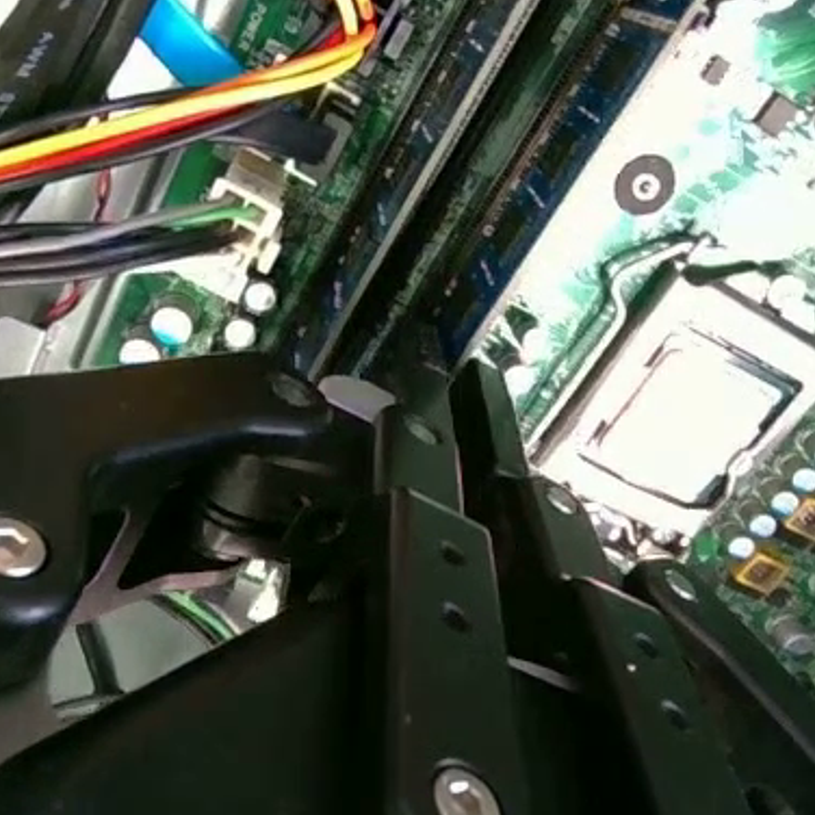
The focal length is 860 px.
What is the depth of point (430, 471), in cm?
11.9
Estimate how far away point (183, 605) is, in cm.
22.0
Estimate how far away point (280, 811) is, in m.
0.07
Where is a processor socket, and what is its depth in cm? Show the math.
Pixel: (707, 376)
Edge pixels: (605, 506), (763, 311)
Size in pixels = √((763 - 605)² + (506 - 311)²) = 251 px
Real size ≈ 5.4 cm
Depth = focal length · real size / size in pixels = 860 · 5.4 / 251 = 18.5 cm
